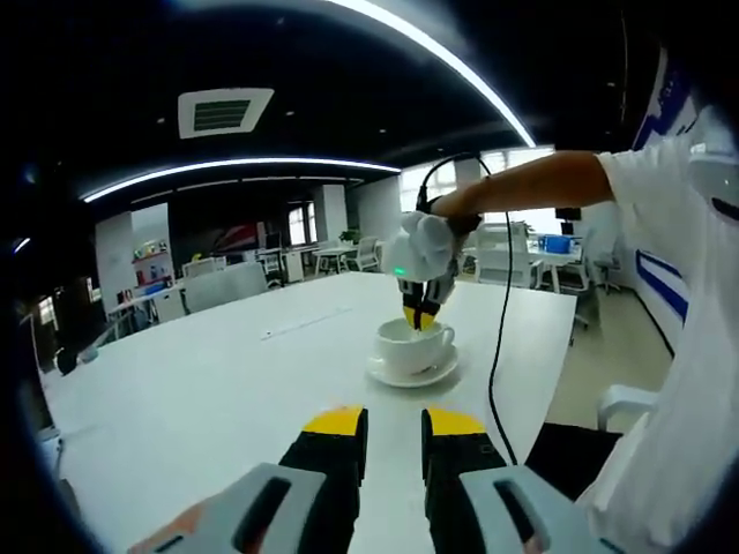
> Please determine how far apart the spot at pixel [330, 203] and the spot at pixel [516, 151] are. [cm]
448.7
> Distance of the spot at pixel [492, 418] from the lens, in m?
0.249
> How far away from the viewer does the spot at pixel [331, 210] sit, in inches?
227.8
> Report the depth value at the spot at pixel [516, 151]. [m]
3.529
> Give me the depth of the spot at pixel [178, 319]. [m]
0.756
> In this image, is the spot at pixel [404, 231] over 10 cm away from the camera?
Yes
